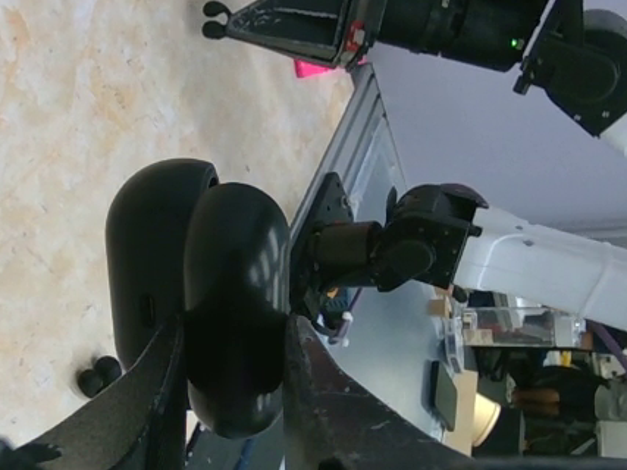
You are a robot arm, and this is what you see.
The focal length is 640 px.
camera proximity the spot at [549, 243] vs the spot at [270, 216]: The spot at [270, 216].
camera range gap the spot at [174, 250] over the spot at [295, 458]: 4 centimetres.
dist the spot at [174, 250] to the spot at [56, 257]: 21 centimetres.
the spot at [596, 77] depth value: 44 centimetres.
